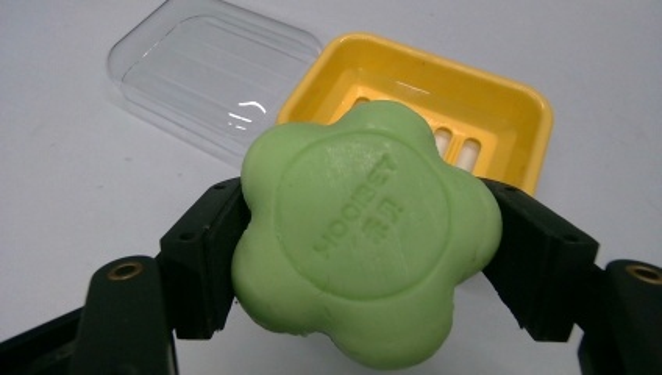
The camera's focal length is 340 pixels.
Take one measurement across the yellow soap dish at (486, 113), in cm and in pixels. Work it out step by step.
Real size ≈ 12.9 cm
Opposite edges: (306, 73), (547, 141)
Size in pixels = √((547 - 306)² + (141 - 73)²) = 250 px
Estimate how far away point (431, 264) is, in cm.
6.7
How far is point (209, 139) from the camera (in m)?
0.214
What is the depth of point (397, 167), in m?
0.071
